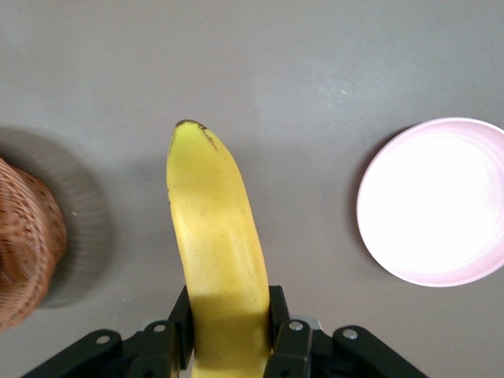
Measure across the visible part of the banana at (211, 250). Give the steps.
Real size ≈ 3.4 cm
Edges: (180, 254), (259, 244)
Size in the image = sqrt((259 - 180)^2 + (254 - 244)^2) = 80 px
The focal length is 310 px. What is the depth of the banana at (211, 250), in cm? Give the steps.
Depth = focal length * real size / size in the image = 310 * 3.4 / 80 = 13.2 cm
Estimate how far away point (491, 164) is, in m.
0.347
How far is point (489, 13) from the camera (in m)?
0.327
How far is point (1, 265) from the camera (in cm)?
39.8
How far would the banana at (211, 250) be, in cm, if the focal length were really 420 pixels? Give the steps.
Depth = focal length * real size / size in the image = 420 * 3.4 / 80 = 17.9 cm
